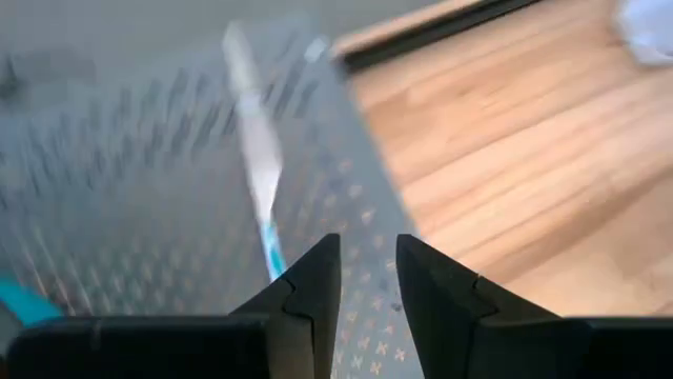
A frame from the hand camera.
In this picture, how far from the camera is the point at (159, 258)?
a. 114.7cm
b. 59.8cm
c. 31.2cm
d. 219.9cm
c
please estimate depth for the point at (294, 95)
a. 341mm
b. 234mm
a
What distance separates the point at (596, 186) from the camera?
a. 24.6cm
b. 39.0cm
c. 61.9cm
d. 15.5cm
b
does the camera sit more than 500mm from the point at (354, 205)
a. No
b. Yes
a
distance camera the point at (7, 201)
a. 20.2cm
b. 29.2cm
b
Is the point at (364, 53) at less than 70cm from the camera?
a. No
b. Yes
b
